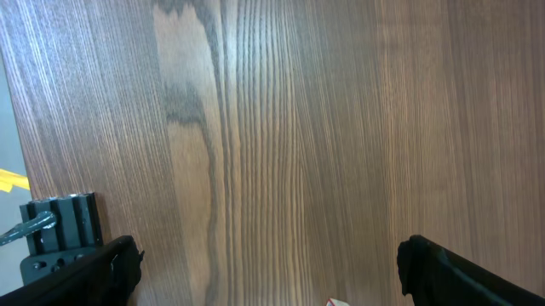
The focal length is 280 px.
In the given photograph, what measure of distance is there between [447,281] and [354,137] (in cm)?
29.7

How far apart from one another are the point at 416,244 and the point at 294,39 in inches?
11.66

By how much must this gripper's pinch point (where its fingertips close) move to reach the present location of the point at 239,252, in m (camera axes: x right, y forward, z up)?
(-0.040, 0.243, -0.087)

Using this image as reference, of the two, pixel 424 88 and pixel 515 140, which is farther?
pixel 515 140

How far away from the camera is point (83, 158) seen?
0.959 feet

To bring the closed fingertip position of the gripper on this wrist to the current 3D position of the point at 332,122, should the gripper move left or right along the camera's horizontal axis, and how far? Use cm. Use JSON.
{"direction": "right", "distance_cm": 7.6}

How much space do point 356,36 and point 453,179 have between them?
25.1cm

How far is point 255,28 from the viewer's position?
0.321m

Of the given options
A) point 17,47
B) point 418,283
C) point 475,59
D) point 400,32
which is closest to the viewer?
point 418,283

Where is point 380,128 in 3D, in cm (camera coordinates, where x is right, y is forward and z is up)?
(14.3, 36.7, 3.3)

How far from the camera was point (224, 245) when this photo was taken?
1.092 ft

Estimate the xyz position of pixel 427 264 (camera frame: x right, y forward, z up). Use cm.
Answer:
(4.6, 8.2, -3.3)

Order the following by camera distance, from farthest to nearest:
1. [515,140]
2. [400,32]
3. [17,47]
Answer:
1. [515,140]
2. [400,32]
3. [17,47]

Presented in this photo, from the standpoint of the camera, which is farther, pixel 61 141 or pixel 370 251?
pixel 370 251

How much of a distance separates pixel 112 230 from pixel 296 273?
226mm

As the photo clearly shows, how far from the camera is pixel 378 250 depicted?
38.1cm

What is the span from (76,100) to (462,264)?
345 mm

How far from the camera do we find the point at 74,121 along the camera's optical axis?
28.8 centimetres

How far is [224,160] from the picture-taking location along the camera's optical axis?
325mm

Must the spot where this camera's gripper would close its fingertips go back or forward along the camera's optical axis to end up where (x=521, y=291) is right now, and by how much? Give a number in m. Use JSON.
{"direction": "back", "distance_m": 0.036}

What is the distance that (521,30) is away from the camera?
1.347 feet

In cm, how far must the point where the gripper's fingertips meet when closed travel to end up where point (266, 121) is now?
24.8

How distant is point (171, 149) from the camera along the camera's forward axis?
31.1cm

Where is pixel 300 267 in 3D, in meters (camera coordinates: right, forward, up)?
(0.035, 0.357, -0.147)

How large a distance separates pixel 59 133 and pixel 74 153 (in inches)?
1.00

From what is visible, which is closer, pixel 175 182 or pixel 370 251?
pixel 175 182

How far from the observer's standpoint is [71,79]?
0.932 feet
